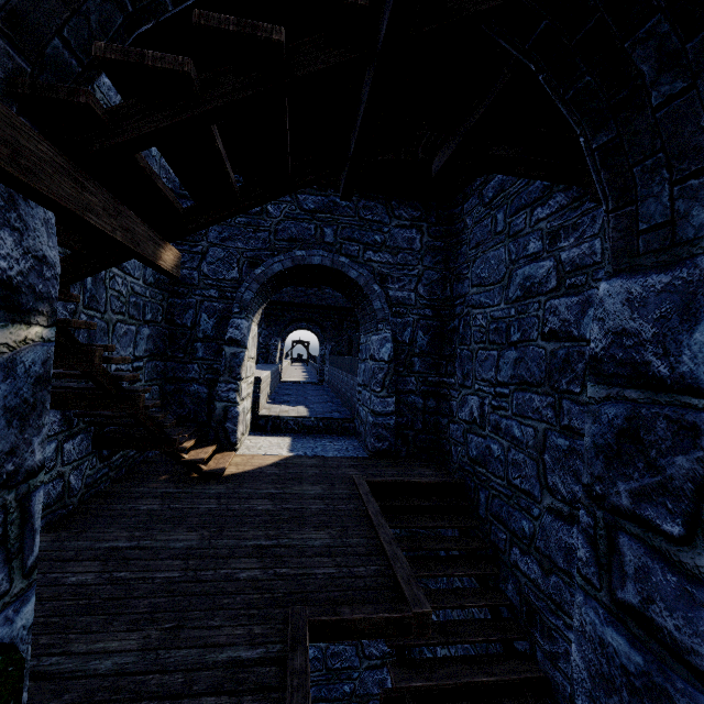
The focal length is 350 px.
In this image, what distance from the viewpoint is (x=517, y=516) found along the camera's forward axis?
201 inches

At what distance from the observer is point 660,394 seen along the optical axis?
1635 mm

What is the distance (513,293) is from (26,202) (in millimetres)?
5689

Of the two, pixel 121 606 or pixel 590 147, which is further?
pixel 121 606

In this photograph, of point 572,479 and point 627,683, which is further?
point 572,479

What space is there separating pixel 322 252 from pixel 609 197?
614 cm

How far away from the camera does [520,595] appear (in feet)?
16.1

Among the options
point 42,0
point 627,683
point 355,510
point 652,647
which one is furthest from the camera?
point 355,510

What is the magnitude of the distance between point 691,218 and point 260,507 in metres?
5.16

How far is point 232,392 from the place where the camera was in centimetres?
714

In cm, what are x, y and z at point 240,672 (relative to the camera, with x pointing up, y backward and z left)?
(-218, -239, 76)

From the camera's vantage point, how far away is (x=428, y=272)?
26.3 feet

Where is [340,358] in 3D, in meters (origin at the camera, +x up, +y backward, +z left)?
(-0.25, -14.30, 0.47)

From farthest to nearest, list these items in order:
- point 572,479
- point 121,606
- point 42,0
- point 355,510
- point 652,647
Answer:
point 355,510 → point 572,479 → point 121,606 → point 652,647 → point 42,0

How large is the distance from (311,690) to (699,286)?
10.0m

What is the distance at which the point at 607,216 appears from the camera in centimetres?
195

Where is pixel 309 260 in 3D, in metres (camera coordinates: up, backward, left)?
(1.96, -7.53, 0.91)

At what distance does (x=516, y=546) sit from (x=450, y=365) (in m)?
3.62

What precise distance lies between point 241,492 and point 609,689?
4.72m

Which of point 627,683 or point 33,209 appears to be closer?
point 33,209

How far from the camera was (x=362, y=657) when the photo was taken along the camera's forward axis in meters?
7.79

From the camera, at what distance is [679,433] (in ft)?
5.07

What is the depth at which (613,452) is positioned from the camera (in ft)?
6.08
